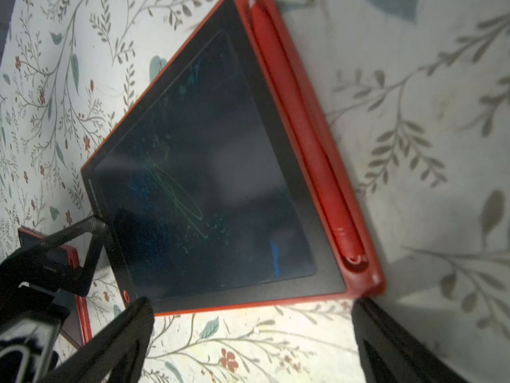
Determine if the end effector, advanced 0.8 inches along its pointing direction, would still be short of the red writing tablet @ column 212, row 173. Write 1 for yes and 0 for no. 1
Please estimate the fingertips' distance from the red stylus @ column 308, row 143. (Unit: inches) 2.8
What lateral offset separates the red writing tablet @ column 212, row 173 from the gripper's fingertips in inches? Positive means right. -1.0
